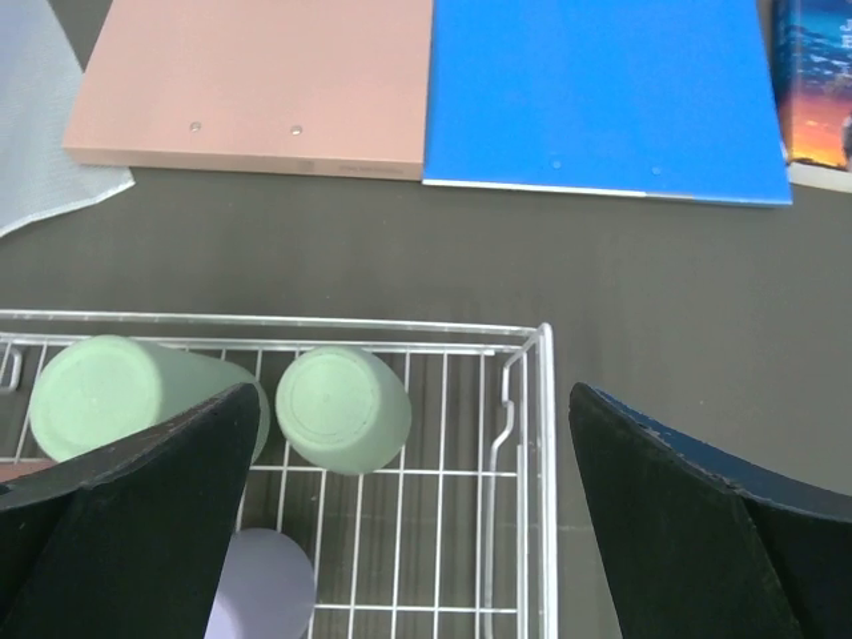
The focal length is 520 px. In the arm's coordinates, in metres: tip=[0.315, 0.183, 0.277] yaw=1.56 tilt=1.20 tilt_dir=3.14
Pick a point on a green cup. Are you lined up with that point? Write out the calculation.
Green cup: pixel (341, 405)
Where the gripper would land, going straight down: (418, 460)
Gap right in the image ≈ -0.037 m
Gap up in the image ≈ 0.016 m
Image right, in the arm's axes = (cos(yaw), sin(yaw)) = (cos(1.56), sin(1.56)) = (0.011, 1.000)
Image up, in the arm's axes = (-sin(yaw), cos(yaw)) = (-1.000, 0.011)
Move = gap right × image right + gap up × image up = -0.037 × (0.011, 1.000) + 0.016 × (-1.000, 0.011) = (-0.016, -0.037) m
Target = tip + move = (0.315, 0.183) + (-0.016, -0.037) = (0.299, 0.146) m
Distance to move = √((-0.016)² + (-0.037)²) = 0.040 m
Lined up (within 0.02 m)? 0.040 ≥ 0.02, so no
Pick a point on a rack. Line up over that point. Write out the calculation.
Rack: pixel (433, 546)
Where the gripper would land, going straight down: (418, 460)
Gap right in the image ≈ 0.012 m
Gap up in the image ≈ -0.061 m
Image right, in the arm's axes = (cos(yaw), sin(yaw)) = (cos(1.56), sin(1.56)) = (0.011, 1.000)
Image up, in the arm's axes = (-sin(yaw), cos(yaw)) = (-1.000, 0.011)
Move = gap right × image right + gap up × image up = 0.012 × (0.011, 1.000) + (-0.061) × (-1.000, 0.011) = (0.061, 0.011) m
Target = tip + move = (0.315, 0.183) + (0.061, 0.011) = (0.376, 0.194) m
Distance to move = √(0.061² + 0.011²) = 0.062 m
Lined up to begin with (within 0.02 m)? 0.062 ≥ 0.02, so no
